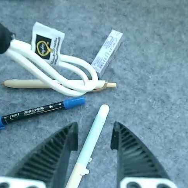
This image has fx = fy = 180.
> Say whether the white pen @ <92, 135> is located less than 80 millimetres from the camera that shot this.
No.
> Give me the direct distance from the white pen @ <92, 135> to the spot at <89, 140>. (Unit: mm) No need to be exact. Spell it out.
Six millimetres.
> I want to know how far the spot at <115, 108> is from the camera. (Unit: mm) No need to be exact. Spell it out.
Two hundred thirteen millimetres.
> What's the camera's distance to the spot at <14, 121>? (Unit: mm) No need to be exact. Spell it out.
Two hundred nine millimetres.
